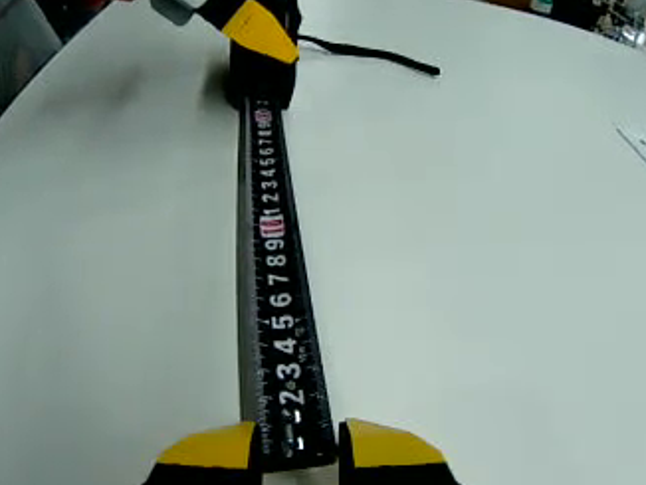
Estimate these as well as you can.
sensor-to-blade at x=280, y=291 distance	157 millimeters
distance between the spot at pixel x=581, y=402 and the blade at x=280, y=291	141 millimeters
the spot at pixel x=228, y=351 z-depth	154 millimeters
